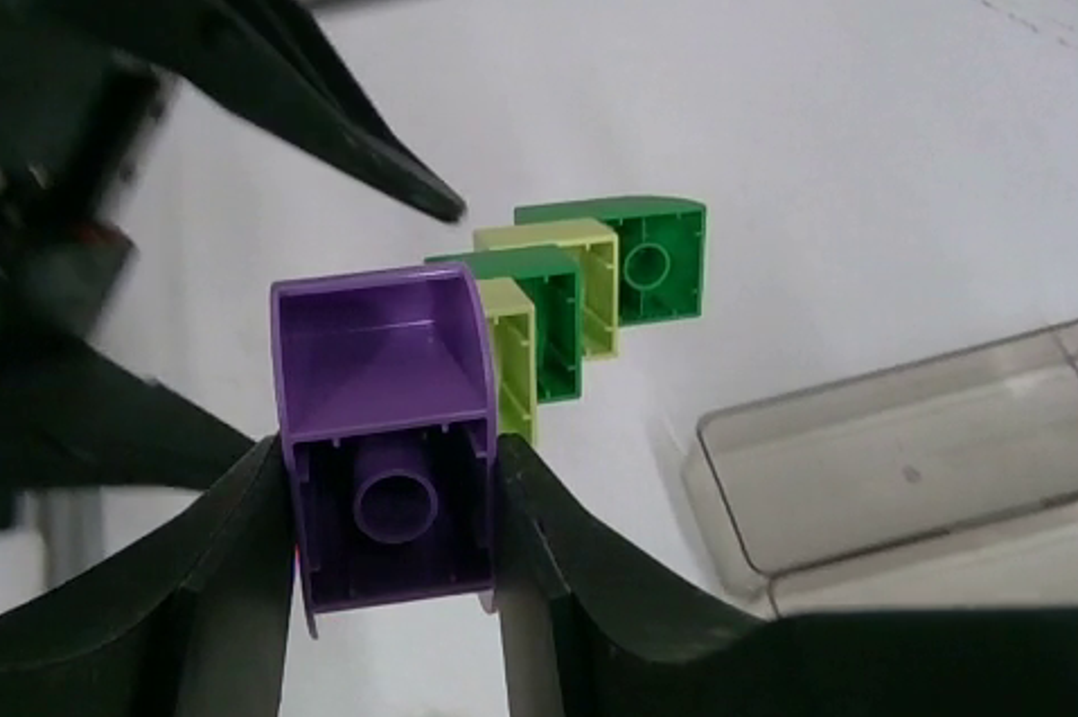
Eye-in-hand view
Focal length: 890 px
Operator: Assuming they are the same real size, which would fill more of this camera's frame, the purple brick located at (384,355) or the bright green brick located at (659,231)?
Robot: the purple brick
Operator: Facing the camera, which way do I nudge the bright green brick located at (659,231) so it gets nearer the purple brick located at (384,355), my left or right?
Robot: right
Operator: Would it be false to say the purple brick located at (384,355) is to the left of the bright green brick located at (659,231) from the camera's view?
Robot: no
